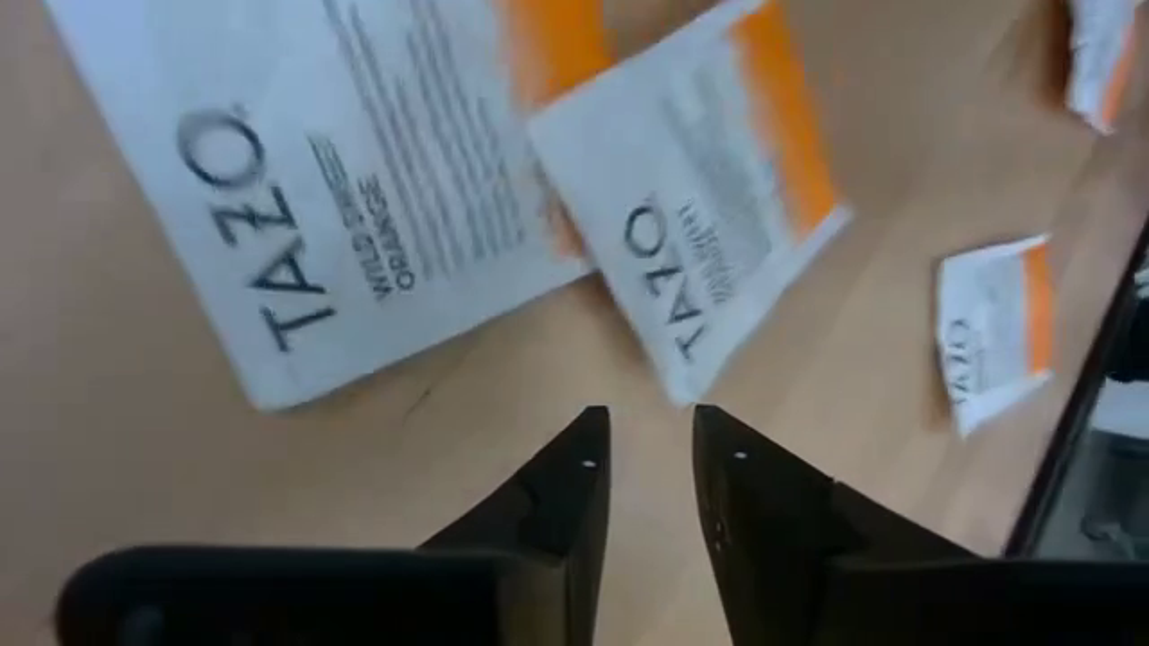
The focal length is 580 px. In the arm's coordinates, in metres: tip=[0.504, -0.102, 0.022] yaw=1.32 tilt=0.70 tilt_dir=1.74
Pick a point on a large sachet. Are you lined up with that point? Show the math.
Large sachet: pixel (350, 198)
Spot straight below the gripper: (578, 413)
Offset right in the picture ≈ -0.045 m
Offset up in the picture ≈ 0.041 m
Picture right, in the arm's axes = (cos(yaw), sin(yaw)) = (cos(1.32), sin(1.32)) = (0.248, 0.969)
Picture up, in the arm's axes = (-sin(yaw), cos(yaw)) = (-0.969, 0.248)
Move = offset right * picture right + offset up * picture up = -0.045 * (0.248, 0.969) + 0.041 * (-0.969, 0.248) = (-0.051, -0.033) m
New position = tip + move = (0.504, -0.102) + (-0.051, -0.033) = (0.453, -0.135) m
Length of the move = sqrt((-0.051)^2 + (-0.033)^2) = 0.061 m
Lined up (within 0.02 m)? 0.061 >= 0.02, so no
